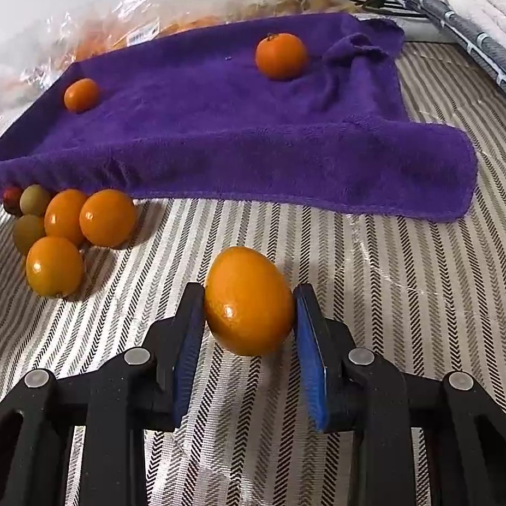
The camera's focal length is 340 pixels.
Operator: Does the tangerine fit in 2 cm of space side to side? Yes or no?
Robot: No.
